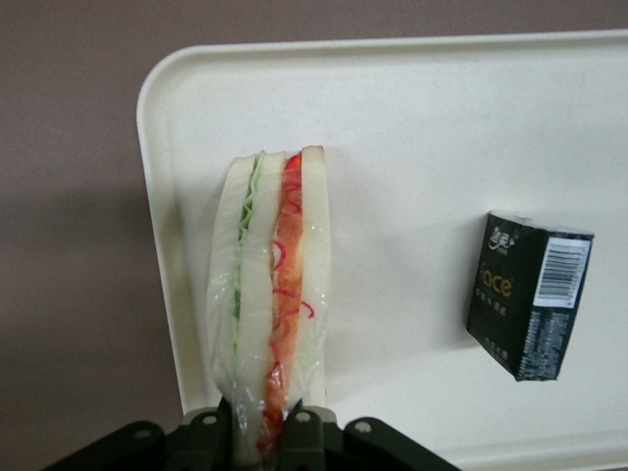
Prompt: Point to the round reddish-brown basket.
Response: not in this picture

Prompt: From this vantage point, how far off is the tray at pixel (413, 118) (centimeters)?
Response: around 20.8 cm

Prompt: Give the pixel coordinates of the sandwich.
Response: (271, 293)

